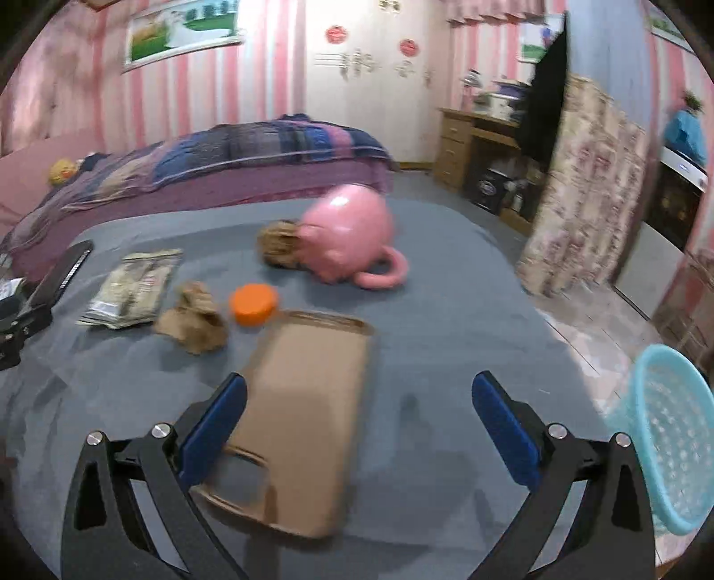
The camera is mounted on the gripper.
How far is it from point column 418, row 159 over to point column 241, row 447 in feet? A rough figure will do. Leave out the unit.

10

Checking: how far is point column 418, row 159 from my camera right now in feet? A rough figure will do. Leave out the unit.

9

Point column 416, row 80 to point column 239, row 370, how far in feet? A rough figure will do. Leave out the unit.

10

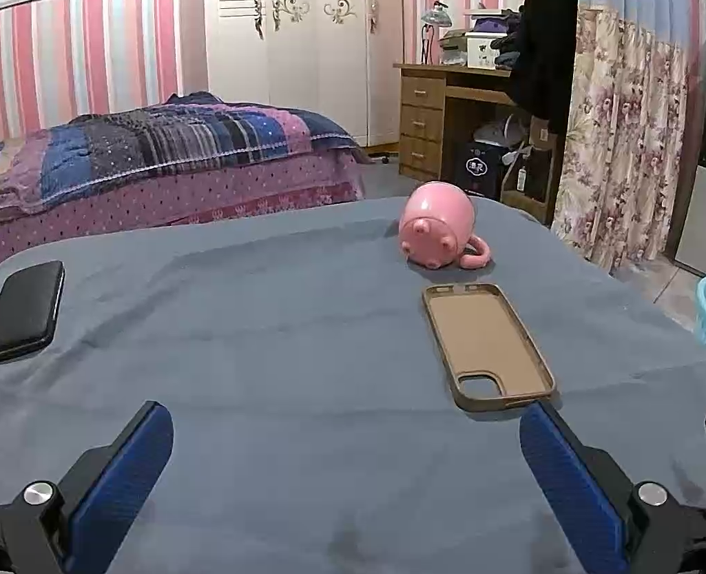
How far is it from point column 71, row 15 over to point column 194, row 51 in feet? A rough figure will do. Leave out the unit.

3

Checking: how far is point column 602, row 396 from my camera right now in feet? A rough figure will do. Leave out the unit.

1

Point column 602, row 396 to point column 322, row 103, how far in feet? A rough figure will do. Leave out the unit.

10

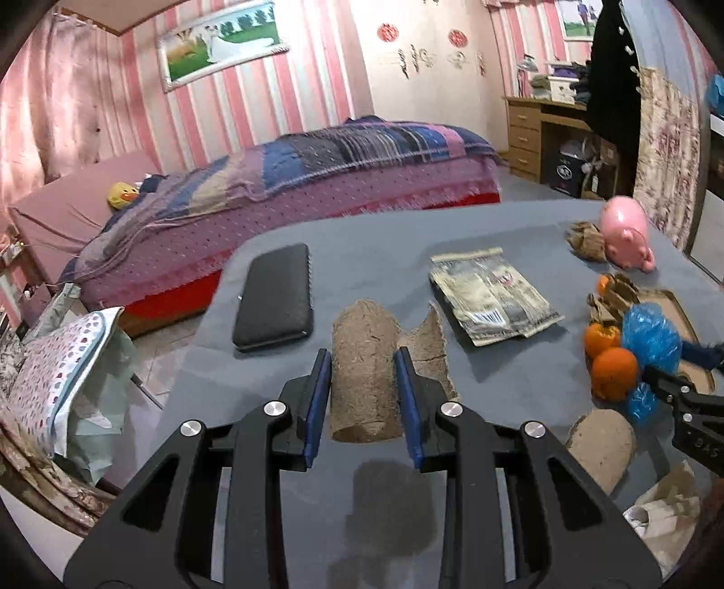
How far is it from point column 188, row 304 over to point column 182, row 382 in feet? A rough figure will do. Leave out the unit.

3

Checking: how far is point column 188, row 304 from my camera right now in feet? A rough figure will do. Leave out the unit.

4

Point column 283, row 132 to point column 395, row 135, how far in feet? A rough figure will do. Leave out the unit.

6

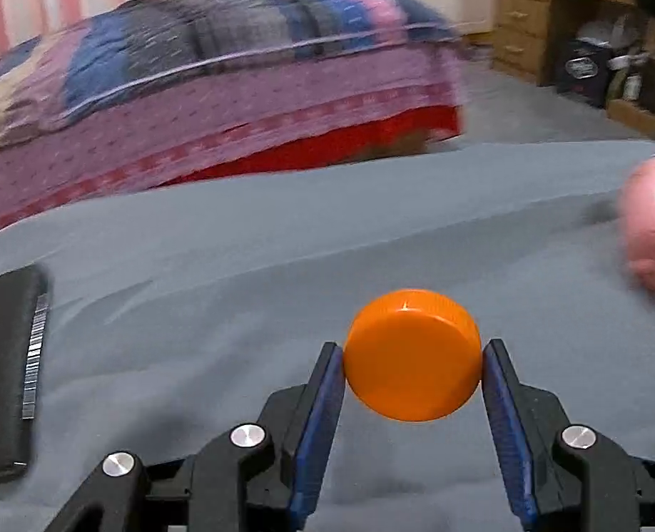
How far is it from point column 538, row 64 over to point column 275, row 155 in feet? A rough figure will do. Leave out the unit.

5

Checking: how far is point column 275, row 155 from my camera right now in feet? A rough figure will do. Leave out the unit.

3

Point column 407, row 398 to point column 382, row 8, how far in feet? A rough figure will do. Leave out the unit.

4

